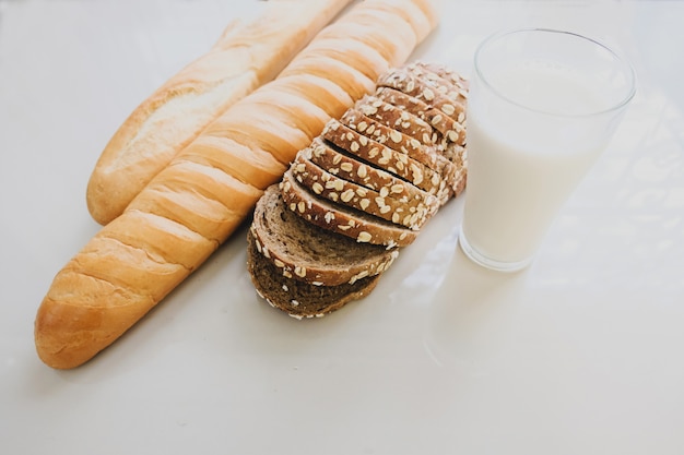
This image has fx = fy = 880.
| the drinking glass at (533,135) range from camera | 451 millimetres. |
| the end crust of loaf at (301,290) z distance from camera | 515 millimetres. |
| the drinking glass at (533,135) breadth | 73 millimetres. |
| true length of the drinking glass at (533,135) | 132 millimetres. |
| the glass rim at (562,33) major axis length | 84 millimetres. |
